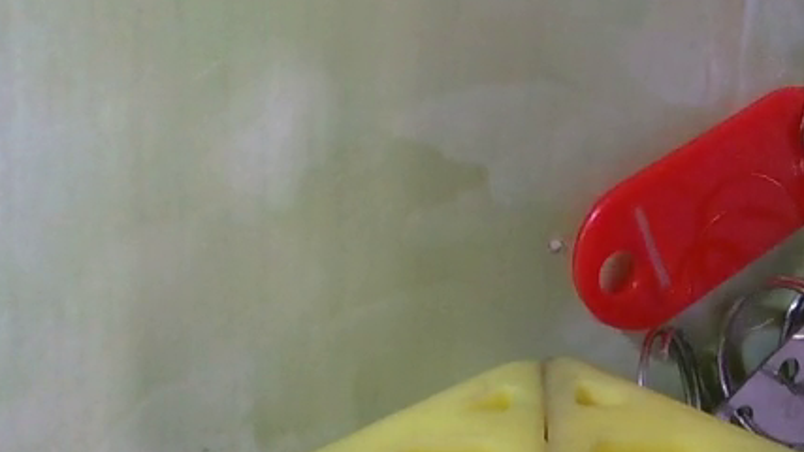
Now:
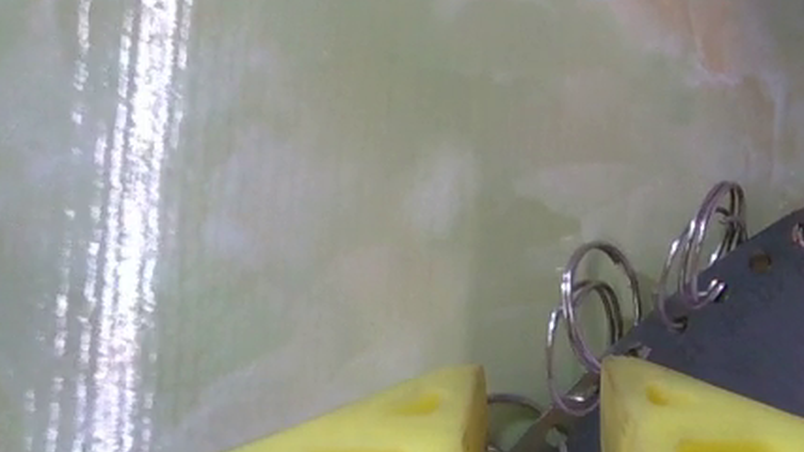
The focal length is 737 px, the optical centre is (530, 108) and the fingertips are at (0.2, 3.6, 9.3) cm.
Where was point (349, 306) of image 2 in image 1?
[132, 320]
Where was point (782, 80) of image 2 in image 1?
out of view
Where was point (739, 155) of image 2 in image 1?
[698, 69]
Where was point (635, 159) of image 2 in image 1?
[566, 78]
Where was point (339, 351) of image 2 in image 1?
[123, 386]
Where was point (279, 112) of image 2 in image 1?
out of view
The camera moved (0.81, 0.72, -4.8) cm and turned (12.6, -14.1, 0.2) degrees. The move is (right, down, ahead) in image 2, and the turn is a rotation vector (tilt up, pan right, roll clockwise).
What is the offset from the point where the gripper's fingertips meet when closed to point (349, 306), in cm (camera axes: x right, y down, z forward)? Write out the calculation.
Same point in image 1: (132, 320)
Lens distortion: small
Corrected for the turn = (132, 320) rotated by (-12.6, 14.1, -0.2) degrees = (320, 481)
Disparity in y = 481 - 306 = 175 px
Pixels from centre = 481 - 108 = 373 px
Depth = (focal length * move down - pixels from centre * move ahead) / disparity = (737 * 0.72 - 373 * (-4.8)) / 175 = (530.64 - (-1790.4)) / 175 = 2321.04 / 175 = 13.3 cm
Right of the camera = (x - centre x) * depth / focal length = (349 - 530) * 13.3 / 737 = -3.3 cm
Down from the camera = (y - centre y) * depth / focal length = (306 - 108) * 13.3 / 737 = 3.6 cm
Offset = (right, down, depth) - fingertips = (-3.3, 3.6, 13.3) - (0.2, 3.6, 9.3) = (-3.5, 0.0, 4.0) cm
Between the fingers? no
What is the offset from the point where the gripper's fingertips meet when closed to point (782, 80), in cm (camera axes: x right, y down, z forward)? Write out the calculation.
Same point in image 1: out of view, so can't triangulate
Depth ~ 14.5 cm
Right of the camera = (x - centre x) * depth / focal length = (782 - 530) * 14.5 / 737 = 5.0 cm
Down from the camera = (y - centre y) * depth / focal length = (80 - 108) * 14.5 / 737 = -0.6 cm
Offset = (right, down, depth) - fingertips = (5.0, -0.6, 14.5) - (0.2, 3.6, 9.3) = (4.8, -4.2, 5.2) cm
Between the fingers? no
